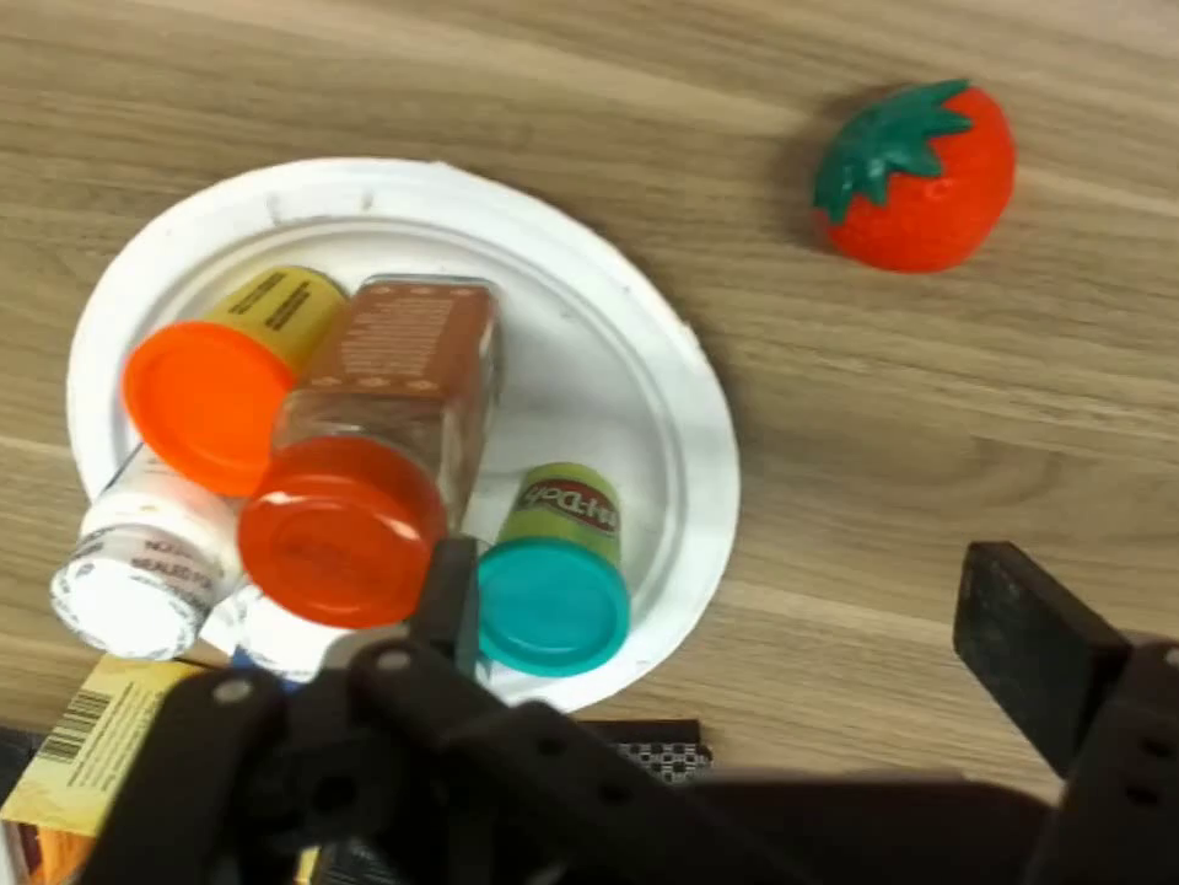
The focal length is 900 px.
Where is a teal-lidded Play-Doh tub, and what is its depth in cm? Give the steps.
Pixel: (553, 602)
Edges: (555, 464), (555, 677)
Size in the image = 677 - 464 = 213 px
Real size ≈ 6.7 cm
Depth = focal length * real size / size in the image = 900 * 6.7 / 213 = 28.3 cm
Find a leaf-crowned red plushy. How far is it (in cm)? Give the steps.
Pixel: (922, 183)
Edges: (903, 88), (925, 272)
Size in the image = sqrt((925 - 903)^2 + (272 - 88)^2) = 185 px
Real size ≈ 4.3 cm
Depth = focal length * real size / size in the image = 900 * 4.3 / 185 = 20.9 cm
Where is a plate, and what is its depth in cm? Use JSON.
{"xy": [608, 382], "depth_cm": 28.2}
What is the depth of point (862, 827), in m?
0.089
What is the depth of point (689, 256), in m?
0.259
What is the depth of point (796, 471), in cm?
29.6
